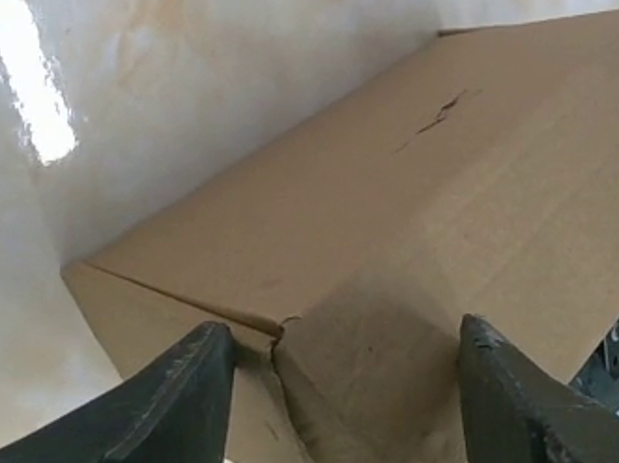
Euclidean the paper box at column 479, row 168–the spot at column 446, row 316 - 4.0 centimeters
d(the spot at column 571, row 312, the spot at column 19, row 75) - 14.9 centimeters
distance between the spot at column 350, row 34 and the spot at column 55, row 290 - 13.7 centimeters
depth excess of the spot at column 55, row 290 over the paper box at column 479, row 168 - 3.2 centimeters
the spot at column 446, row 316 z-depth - 15.3 centimeters
